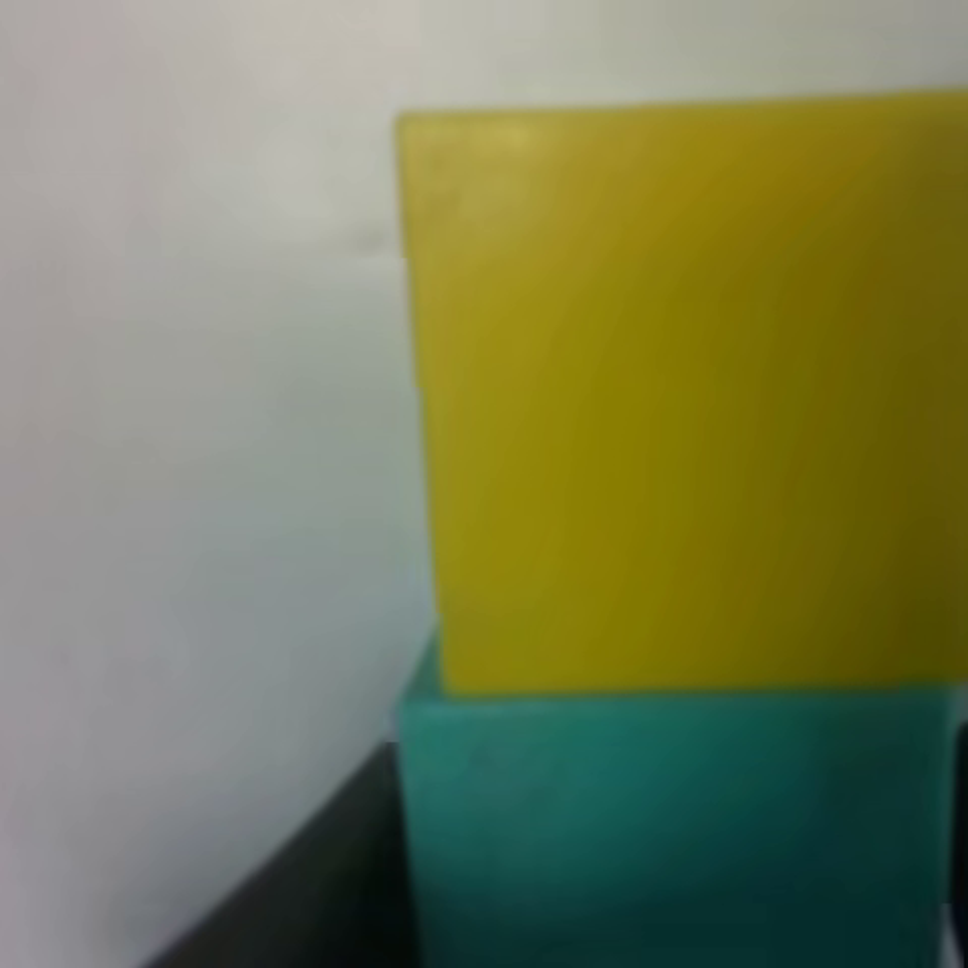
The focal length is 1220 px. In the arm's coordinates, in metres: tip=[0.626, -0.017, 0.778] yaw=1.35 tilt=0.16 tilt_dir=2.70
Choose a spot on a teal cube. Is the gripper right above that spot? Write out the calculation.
Teal cube: at (622, 831)
Where the gripper would land: (671, 791)
Offset right in the picture ≈ -0.006 m
Offset up in the picture ≈ 0.009 m, after correcting for the viewing angle (in raw pixels, the point is below the landing spot)
Picture right, in the arm's axes = (cos(yaw), sin(yaw)) = (cos(1.35), sin(1.35)) = (0.219, 0.976)
Picture up, in the arm's axes = (-sin(yaw), cos(yaw)) = (-0.976, 0.219)
Move = offset right * picture right + offset up * picture up = -0.006 * (0.219, 0.976) + 0.009 * (-0.976, 0.219) = (-0.010, -0.004) m
Target = tip + move = (0.626, -0.017) + (-0.010, -0.004) = (0.616, -0.021) m
Distance to move = sqrt((-0.010)^2 + (-0.004)^2) = 0.011 m
Lined up (within 0.02 m)? 0.011 < 0.02, so yes
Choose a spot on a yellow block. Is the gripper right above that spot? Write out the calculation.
Yellow block: at (718, 331)
Where the gripper would land: (671, 791)
Offset right in the picture ≈ 0.000 m
Offset up in the picture ≈ 0.048 m
Picture right, in the arm's axes = (cos(yaw), sin(yaw)) = (cos(1.35), sin(1.35)) = (0.219, 0.976)
Picture up, in the arm's axes = (-sin(yaw), cos(yaw)) = (-0.976, 0.219)
Move = offset right * picture right + offset up * picture up = 0.000 * (0.219, 0.976) + 0.048 * (-0.976, 0.219) = (-0.047, 0.011) m
Target = tip + move = (0.626, -0.017) + (-0.047, 0.011) = (0.579, -0.006) m
Distance to move = sqrt((-0.047)^2 + 0.011^2) = 0.048 m
Lined up (within 0.02 m)? 0.048 >= 0.02, so no
